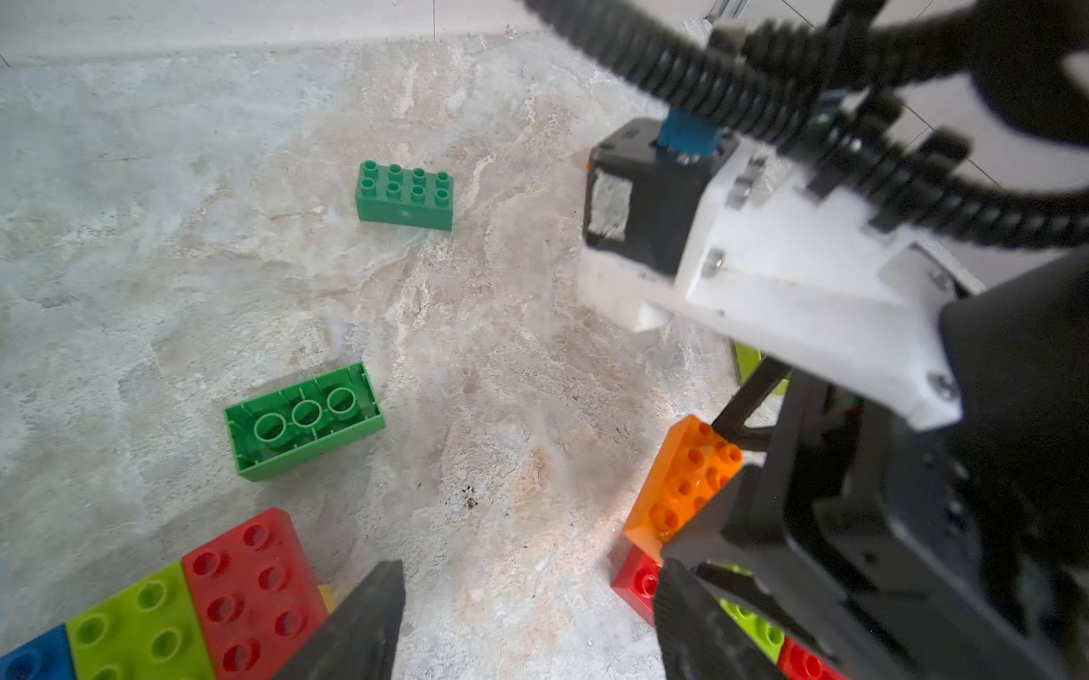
The distance from the camera to the upturned green brick comes out to 18.7 centimeters.
The true width of the upturned green brick is 3.6 centimeters.
